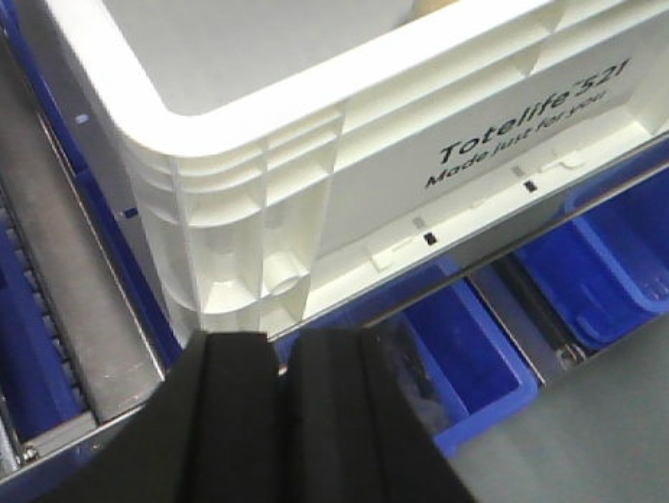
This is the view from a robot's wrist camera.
From where the camera sits, does the spot at pixel column 509, row 401 lie nearer than the grey metal shelf rail near column 12, row 161? (yes/no) Answer: No
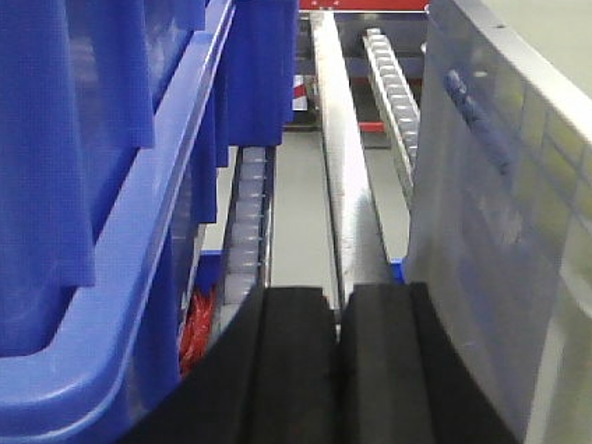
From where the camera sits, does the spot at pixel column 439, row 28 lie nearer than the blue bin near column 60, row 134? (yes/no) Answer: No
